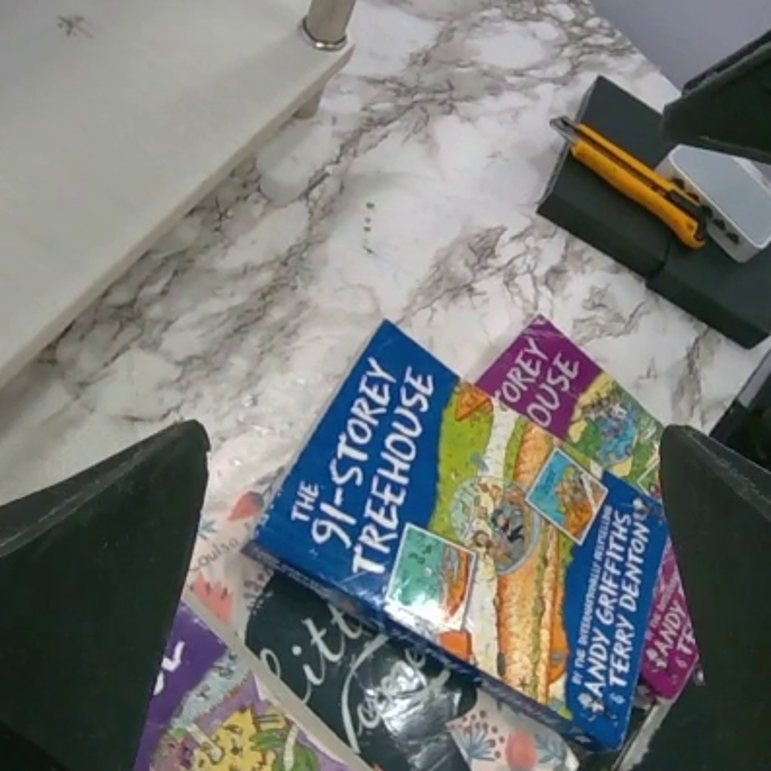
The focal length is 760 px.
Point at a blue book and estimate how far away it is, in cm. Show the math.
Pixel: (432, 511)
Edges: (313, 434), (645, 632)
Size in pixels = √((645 - 313)² + (632 - 434)²) = 387 px
Actual size ≈ 19.6 cm
Distance = focal length × actual size / size in pixels = 760 × 19.6 / 387 = 38.5 cm
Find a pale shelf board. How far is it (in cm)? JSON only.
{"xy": [65, 59], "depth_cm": 39.0}
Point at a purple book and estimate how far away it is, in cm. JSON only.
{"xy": [544, 375], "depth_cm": 46.8}
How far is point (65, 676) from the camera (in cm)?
9.6
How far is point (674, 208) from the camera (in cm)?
57.3
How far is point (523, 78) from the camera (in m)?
0.640
